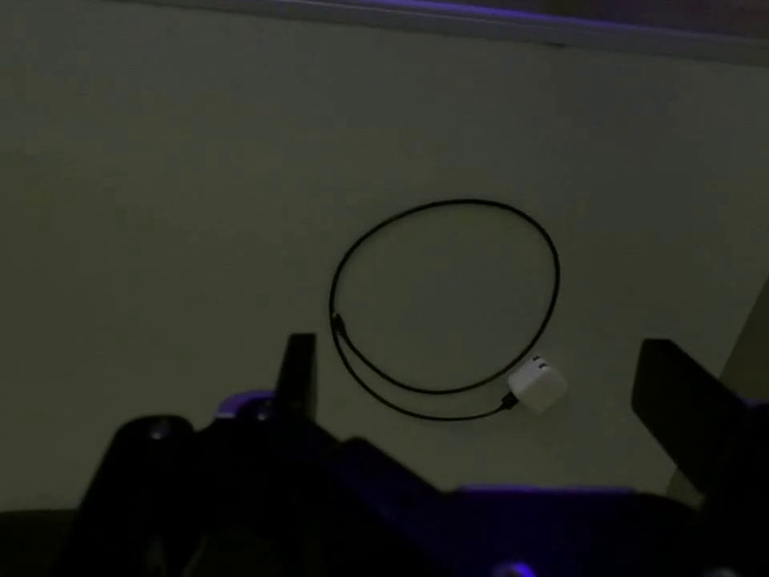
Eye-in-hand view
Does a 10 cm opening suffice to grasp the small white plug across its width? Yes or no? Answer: yes
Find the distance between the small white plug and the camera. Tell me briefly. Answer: Seen from the camera, the small white plug lies at a depth of 57.9 cm.
